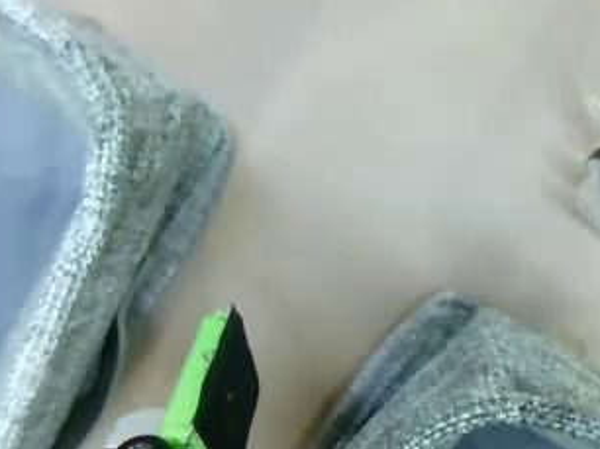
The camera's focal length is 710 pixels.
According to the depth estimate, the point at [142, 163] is 16.3cm from the camera.
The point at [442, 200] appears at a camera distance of 25.1cm.
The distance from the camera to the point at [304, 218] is 25.3cm.
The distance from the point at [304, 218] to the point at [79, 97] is 12.1cm.
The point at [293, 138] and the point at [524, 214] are 8.8cm apart.
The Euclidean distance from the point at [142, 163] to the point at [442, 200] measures 12.3cm.
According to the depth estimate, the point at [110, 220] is 14.8cm from the camera.
